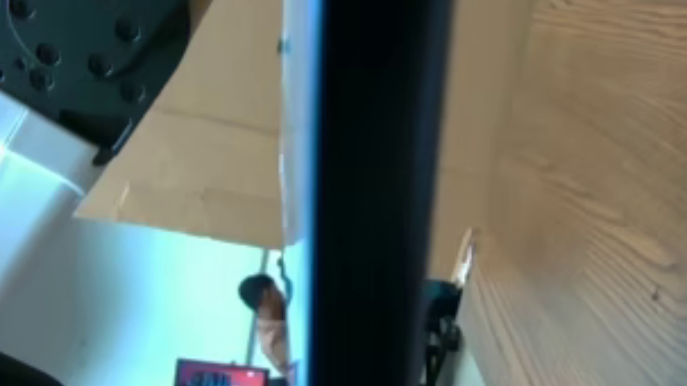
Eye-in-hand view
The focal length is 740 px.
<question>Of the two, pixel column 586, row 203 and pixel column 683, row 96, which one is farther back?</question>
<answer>I'd go with pixel column 586, row 203.</answer>
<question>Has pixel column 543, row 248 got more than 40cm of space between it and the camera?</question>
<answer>Yes.</answer>
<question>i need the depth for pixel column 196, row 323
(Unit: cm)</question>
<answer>351.1cm from the camera.</answer>
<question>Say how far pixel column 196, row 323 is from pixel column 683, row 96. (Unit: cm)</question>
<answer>Estimated: 322.9cm.</answer>
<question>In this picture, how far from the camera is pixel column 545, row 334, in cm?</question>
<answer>Approximately 65.8cm.</answer>
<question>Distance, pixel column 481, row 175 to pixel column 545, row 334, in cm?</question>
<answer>Just about 30.3cm.</answer>
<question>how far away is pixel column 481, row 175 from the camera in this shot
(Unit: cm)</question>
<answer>Its depth is about 92.0cm.</answer>
